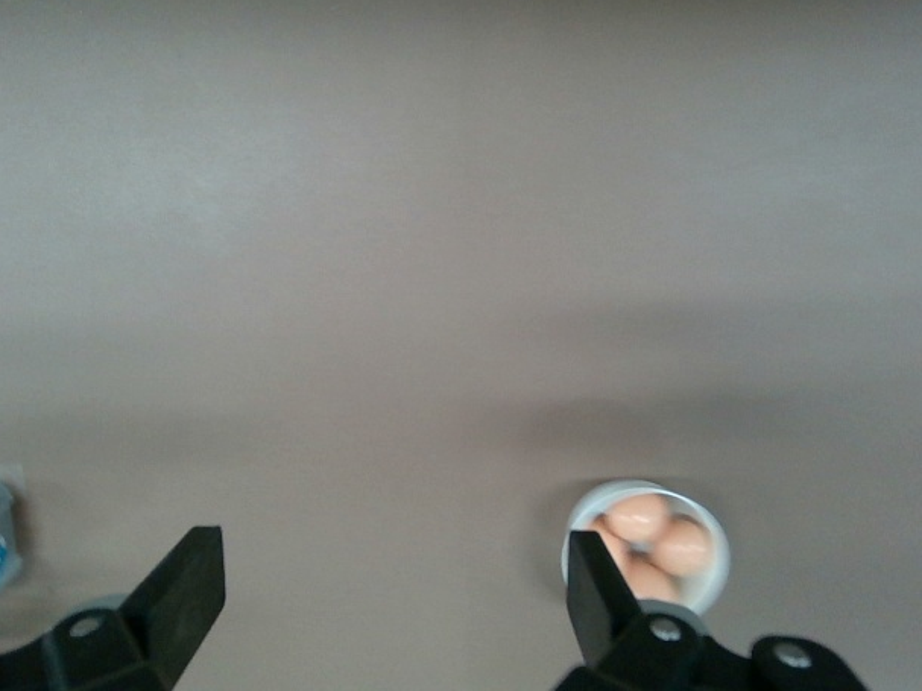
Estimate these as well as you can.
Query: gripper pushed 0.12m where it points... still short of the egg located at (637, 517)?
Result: Yes.
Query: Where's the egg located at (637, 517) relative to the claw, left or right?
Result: Right.
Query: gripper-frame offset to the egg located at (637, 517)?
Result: 0.160m right, then 0.111m down, then 0.259m forward.
